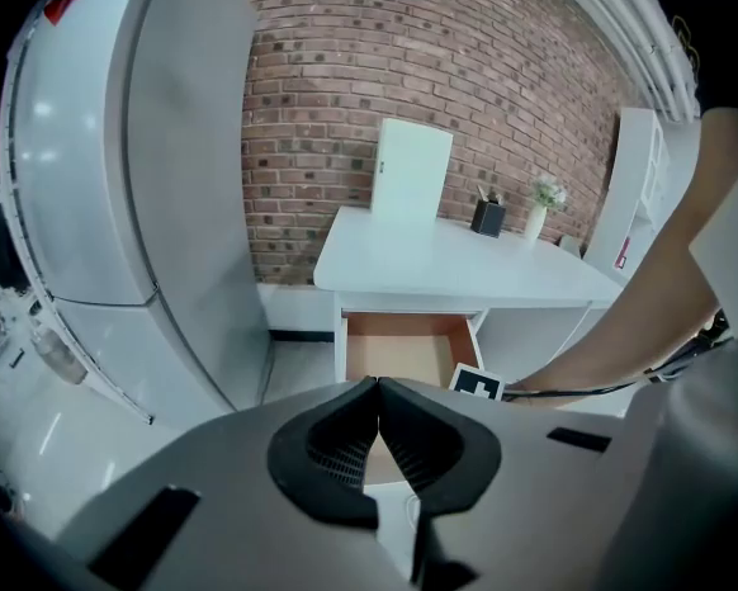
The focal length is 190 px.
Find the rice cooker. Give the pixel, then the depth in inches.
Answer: I'd need a view that shows the rice cooker, and this one doesn't.
